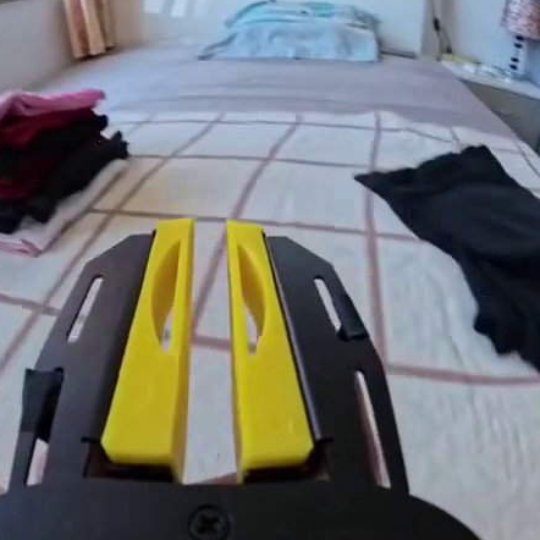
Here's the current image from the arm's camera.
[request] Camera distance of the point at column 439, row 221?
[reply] 32.3 cm
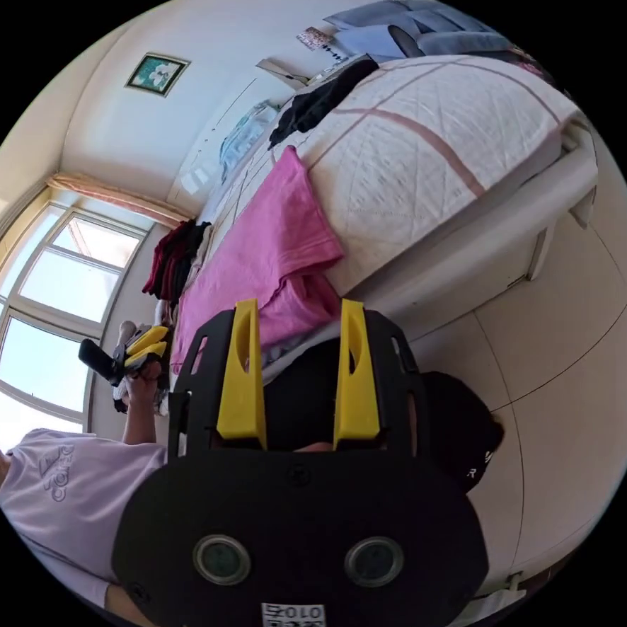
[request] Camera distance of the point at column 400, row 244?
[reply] 17.0 cm
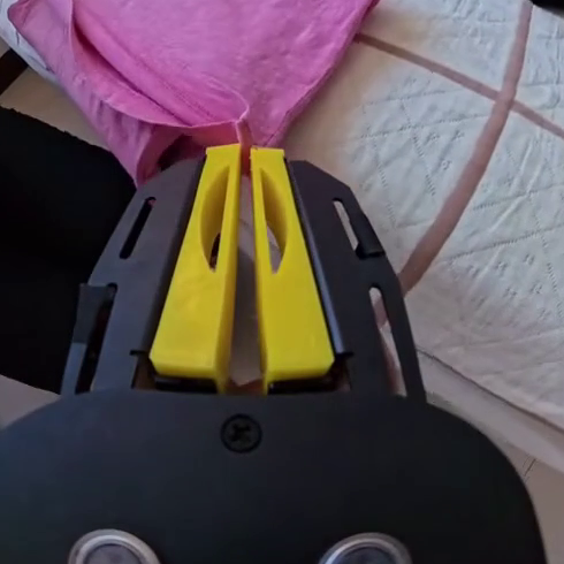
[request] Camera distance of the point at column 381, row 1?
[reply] 21.3 cm
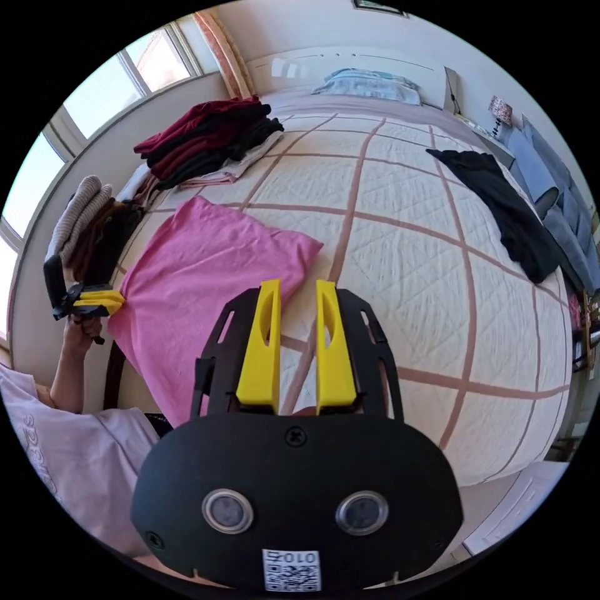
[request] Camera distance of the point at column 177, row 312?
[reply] 21.9 cm
